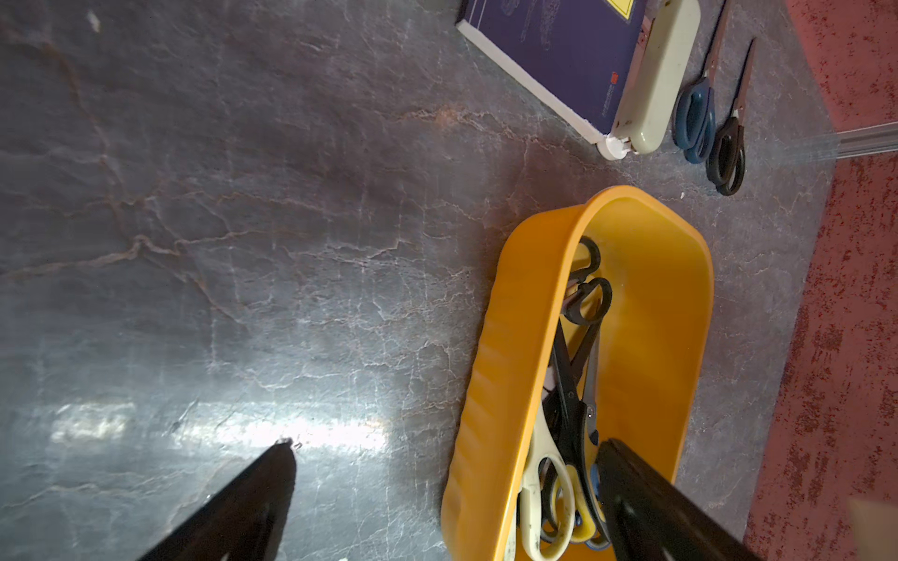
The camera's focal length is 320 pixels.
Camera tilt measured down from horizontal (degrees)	59
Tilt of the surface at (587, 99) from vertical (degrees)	85
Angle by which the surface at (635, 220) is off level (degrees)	88
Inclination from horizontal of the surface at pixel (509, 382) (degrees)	79
